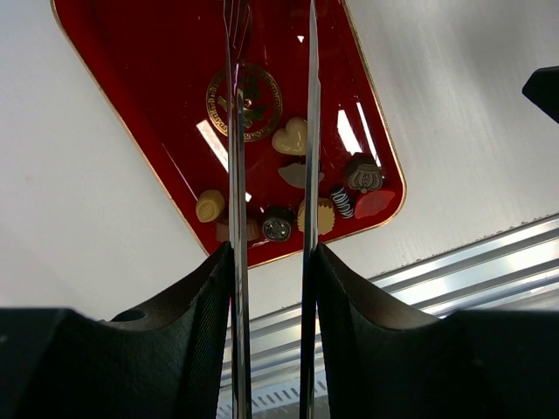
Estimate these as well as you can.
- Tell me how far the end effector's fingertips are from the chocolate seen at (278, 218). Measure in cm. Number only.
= 11.8
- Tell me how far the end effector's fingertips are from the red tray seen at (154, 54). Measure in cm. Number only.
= 17.4
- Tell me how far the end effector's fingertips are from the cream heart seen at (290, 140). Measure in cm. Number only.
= 11.5
